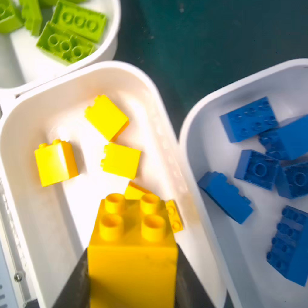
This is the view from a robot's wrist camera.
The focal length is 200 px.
Of the chunky yellow lego located at (132, 256) and point (227, 174), the one farther from the camera is point (227, 174).
For point (273, 130) versus point (168, 267), the deeper object is point (273, 130).
Looking through the camera, point (43, 289) is about 179 millimetres away.
The segment joining point (168, 267) and the chunky yellow lego located at (132, 256) has a length of 13 millimetres.
